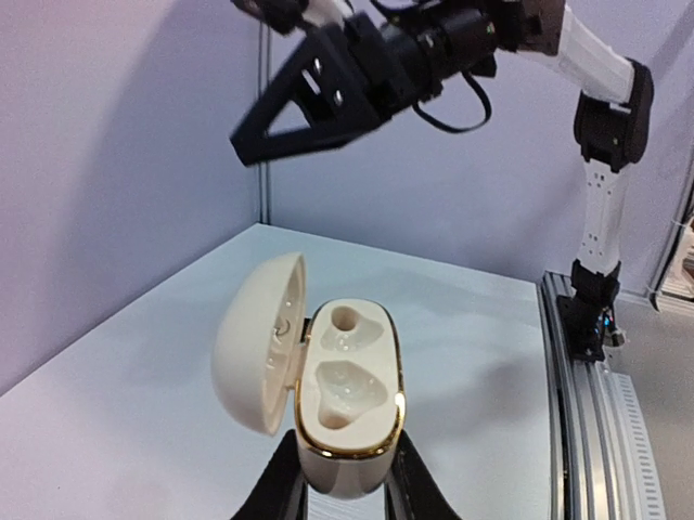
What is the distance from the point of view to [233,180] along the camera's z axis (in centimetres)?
84.8

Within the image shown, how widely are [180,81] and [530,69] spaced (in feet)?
2.270

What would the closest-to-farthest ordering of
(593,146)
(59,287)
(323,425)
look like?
(323,425), (593,146), (59,287)

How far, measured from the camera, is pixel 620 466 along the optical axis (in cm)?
32.1

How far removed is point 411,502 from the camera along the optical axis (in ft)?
0.201

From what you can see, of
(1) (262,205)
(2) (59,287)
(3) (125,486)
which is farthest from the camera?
(1) (262,205)

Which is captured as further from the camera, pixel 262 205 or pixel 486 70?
pixel 262 205

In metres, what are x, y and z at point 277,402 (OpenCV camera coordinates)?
(-0.014, 0.030, 0.071)

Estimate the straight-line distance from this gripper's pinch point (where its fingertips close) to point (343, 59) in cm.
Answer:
18.2

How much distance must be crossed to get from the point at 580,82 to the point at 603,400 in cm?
43.5

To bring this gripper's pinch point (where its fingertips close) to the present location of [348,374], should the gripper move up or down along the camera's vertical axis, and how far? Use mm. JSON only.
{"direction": "up", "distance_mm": 28}

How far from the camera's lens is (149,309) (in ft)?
1.923

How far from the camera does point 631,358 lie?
0.507 m

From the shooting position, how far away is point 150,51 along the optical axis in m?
0.508

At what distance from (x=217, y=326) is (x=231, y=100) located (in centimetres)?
50.9

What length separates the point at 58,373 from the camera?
41.5 cm

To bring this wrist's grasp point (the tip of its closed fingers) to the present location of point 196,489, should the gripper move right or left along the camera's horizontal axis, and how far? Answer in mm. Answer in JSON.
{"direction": "left", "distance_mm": 153}

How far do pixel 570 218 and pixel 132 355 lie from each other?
34.63 inches

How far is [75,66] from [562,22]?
59.4 cm

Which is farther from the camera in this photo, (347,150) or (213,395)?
(347,150)

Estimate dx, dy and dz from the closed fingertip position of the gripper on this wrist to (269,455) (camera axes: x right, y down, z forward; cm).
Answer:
(-8.2, 16.8, 27.1)

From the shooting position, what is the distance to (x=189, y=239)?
73.9cm

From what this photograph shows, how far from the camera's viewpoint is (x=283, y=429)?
39.7cm

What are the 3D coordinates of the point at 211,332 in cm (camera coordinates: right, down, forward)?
(-20.7, 12.0, 54.9)

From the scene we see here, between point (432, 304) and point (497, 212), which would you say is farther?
point (497, 212)

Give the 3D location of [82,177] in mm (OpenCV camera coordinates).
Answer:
(-397, -120, 459)

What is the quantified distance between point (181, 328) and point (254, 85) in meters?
0.605
